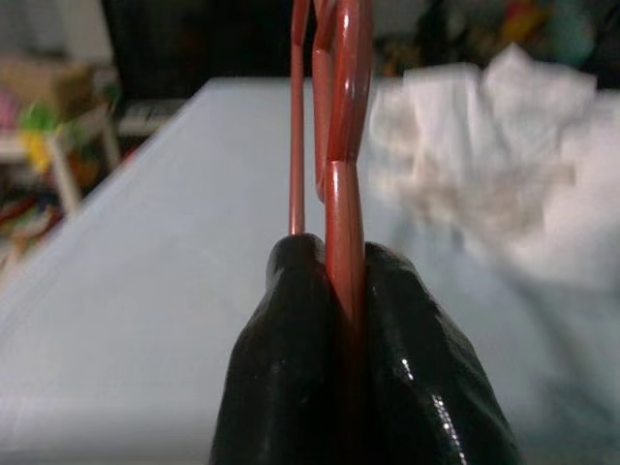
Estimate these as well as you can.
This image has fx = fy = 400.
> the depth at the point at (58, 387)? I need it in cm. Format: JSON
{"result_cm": 18.7}
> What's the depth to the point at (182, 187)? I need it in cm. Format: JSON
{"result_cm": 39.1}
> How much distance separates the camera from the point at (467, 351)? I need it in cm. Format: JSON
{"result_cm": 6.2}
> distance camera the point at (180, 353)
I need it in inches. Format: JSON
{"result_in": 8.2}
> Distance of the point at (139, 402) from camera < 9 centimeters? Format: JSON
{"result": false}
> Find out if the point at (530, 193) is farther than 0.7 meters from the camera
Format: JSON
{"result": false}
